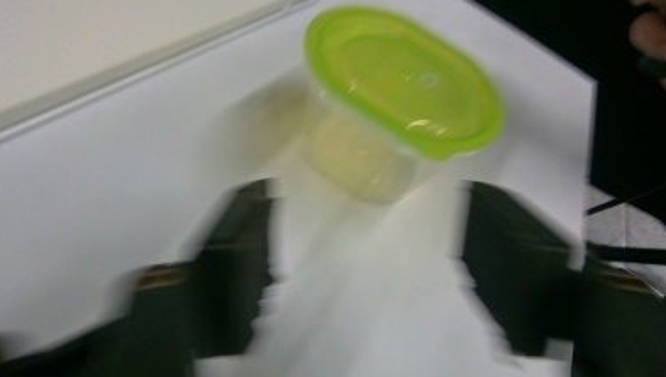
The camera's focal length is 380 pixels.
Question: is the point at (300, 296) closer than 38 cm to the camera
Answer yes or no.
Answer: Yes.

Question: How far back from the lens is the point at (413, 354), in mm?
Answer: About 164 mm.

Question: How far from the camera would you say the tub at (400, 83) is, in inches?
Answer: About 7.3 in.

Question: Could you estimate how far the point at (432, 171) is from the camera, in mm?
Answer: It's about 245 mm away.

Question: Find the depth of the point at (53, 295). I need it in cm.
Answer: The camera is 13.3 cm from the point at (53, 295).

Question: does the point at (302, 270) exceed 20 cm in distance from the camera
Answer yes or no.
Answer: No.

